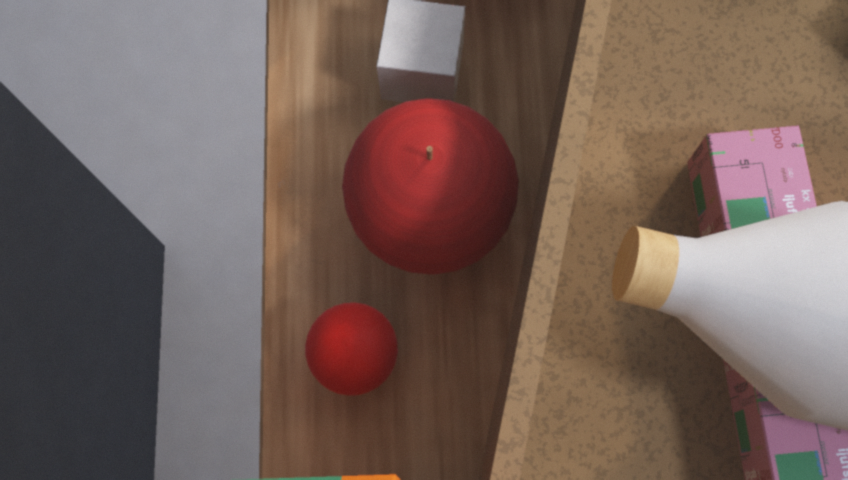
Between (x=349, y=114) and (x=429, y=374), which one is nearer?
(x=429, y=374)

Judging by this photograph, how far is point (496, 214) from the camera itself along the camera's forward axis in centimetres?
41.8

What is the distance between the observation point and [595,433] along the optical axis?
0.44m

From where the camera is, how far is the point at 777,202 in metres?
0.43

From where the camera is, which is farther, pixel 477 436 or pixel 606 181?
pixel 606 181

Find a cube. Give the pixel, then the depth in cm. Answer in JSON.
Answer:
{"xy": [420, 51], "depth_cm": 46.2}

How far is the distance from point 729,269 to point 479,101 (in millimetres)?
185

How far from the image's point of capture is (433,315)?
464mm

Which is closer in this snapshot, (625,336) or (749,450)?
(749,450)

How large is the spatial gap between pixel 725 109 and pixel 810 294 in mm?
172

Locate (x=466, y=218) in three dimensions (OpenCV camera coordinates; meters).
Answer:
(0.018, -0.009, 0.409)

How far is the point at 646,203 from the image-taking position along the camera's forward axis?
1.561 ft

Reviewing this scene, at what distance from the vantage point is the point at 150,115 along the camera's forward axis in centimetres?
149.5

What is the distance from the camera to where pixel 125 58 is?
152.4 centimetres

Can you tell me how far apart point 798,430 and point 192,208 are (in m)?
1.17

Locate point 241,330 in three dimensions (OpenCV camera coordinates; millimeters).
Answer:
(-269, 133, 1395)

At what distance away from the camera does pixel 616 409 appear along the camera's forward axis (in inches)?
17.61

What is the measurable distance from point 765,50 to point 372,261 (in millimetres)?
235
